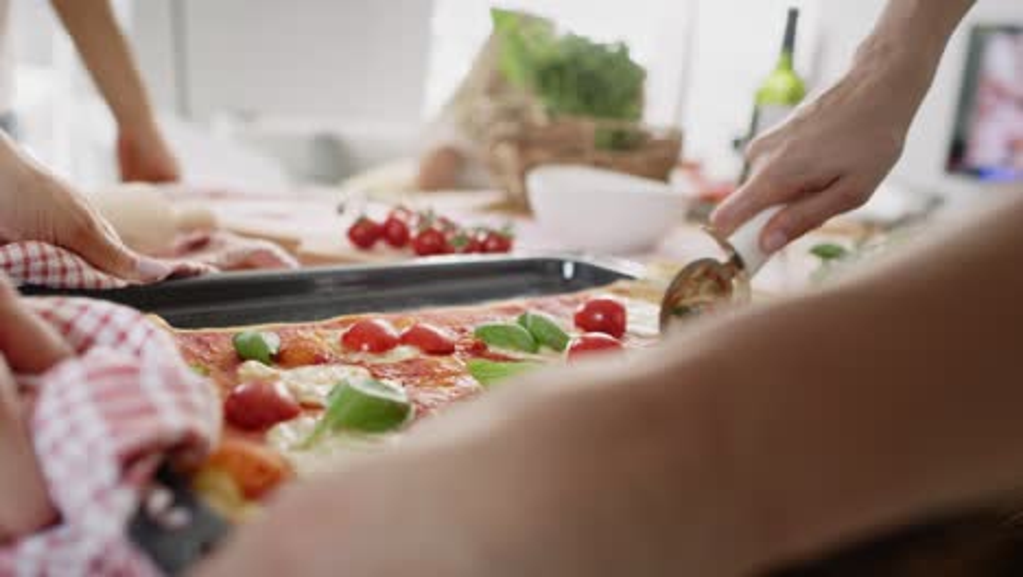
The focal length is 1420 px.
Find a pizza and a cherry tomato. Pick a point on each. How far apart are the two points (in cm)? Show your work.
Pizza: at (381, 379), depth ≈ 66.8 cm
Cherry tomato: at (259, 405), depth ≈ 59.6 cm
Difference across the image ≈ 4.5 cm
Depth difference = 66.8 - 59.6 = 7.2 cm
Straight-line distance = √(difference across the image² + depth difference²) = √(4.5² + 7.2²) = 8.5 cm
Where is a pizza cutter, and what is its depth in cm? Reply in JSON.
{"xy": [718, 274], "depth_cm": 73.5}
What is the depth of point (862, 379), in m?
0.439
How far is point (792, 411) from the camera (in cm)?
43.2
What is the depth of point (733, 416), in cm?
43.1
